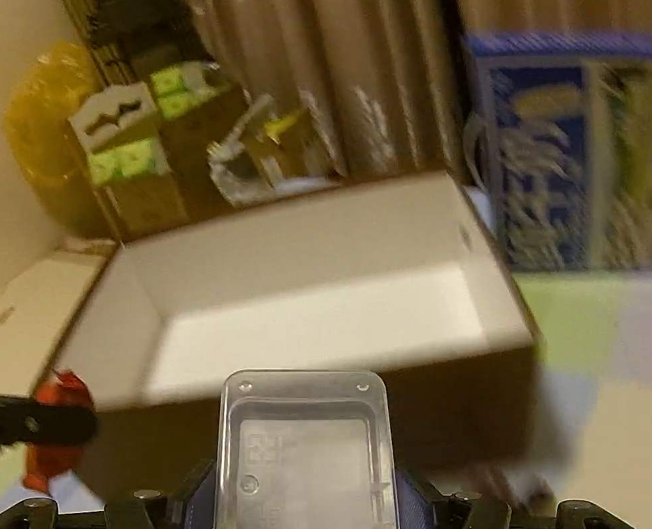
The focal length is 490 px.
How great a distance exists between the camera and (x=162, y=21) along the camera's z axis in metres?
1.814

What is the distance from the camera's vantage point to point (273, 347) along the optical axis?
47.6cm

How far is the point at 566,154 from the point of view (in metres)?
0.397

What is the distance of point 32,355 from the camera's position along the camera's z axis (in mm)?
1120

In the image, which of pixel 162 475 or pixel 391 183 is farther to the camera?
pixel 391 183

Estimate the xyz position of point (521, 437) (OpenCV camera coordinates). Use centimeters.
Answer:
(13.0, 10.9, 29.9)

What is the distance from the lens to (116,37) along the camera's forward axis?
164.7 centimetres

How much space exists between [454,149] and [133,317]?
1.298 meters

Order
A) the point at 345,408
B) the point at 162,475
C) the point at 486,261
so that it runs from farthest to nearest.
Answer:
the point at 486,261
the point at 162,475
the point at 345,408

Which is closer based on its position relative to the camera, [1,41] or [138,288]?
[138,288]

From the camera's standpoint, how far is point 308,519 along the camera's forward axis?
0.114m

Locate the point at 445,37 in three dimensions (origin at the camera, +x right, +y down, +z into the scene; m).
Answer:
(0.360, -0.704, 1.388)

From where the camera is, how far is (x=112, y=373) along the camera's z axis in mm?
429

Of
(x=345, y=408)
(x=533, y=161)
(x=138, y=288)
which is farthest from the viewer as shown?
(x=138, y=288)

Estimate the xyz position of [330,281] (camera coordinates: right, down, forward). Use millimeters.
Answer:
(5, 18, 531)

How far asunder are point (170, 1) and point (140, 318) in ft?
6.034

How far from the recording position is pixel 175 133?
1.227 metres

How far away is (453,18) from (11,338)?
1602mm

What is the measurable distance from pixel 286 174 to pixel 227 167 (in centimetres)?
16.6

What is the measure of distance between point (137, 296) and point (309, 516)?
44.3 centimetres

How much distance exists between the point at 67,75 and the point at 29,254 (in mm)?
667

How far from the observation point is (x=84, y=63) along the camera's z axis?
147.5 cm
